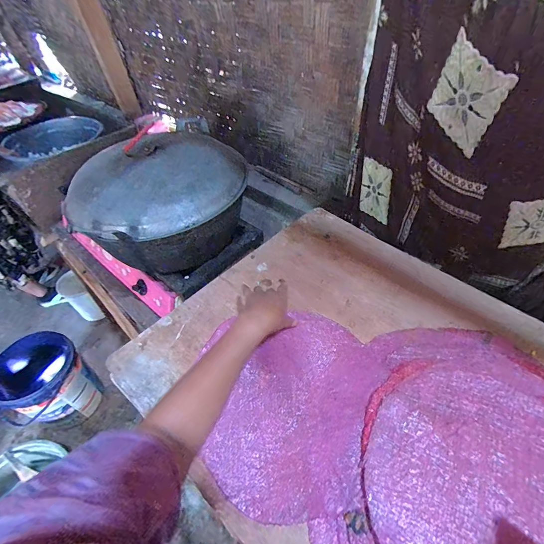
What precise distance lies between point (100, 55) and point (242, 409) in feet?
5.67

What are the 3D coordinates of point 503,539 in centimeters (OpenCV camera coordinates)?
(29.3, 33.9, 40.2)

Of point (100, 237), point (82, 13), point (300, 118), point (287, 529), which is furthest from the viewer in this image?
point (82, 13)

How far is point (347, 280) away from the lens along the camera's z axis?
28.57 inches

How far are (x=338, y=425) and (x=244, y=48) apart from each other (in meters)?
1.09

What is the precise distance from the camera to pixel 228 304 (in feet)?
2.23

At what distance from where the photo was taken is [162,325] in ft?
2.15

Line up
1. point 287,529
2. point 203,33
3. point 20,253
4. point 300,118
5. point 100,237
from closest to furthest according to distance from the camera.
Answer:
point 287,529
point 100,237
point 300,118
point 203,33
point 20,253

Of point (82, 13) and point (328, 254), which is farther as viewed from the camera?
point (82, 13)

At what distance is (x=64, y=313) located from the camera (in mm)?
1819

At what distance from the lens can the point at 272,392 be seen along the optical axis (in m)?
0.54

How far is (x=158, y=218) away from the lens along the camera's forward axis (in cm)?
68.1

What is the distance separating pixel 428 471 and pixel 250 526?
0.26 metres

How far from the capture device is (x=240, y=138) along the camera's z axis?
1.23 m

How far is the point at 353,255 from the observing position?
2.519ft

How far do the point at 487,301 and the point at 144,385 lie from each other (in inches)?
27.67

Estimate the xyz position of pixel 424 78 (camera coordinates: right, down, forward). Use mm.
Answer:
(268, -339, 558)

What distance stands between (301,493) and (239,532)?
0.10 metres

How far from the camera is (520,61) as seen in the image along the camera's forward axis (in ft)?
1.52

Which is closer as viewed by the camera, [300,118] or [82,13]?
[300,118]

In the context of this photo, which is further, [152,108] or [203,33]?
[152,108]

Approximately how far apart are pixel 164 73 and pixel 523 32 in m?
1.37

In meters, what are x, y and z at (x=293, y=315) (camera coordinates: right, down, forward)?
(0.044, 0.087, 0.644)
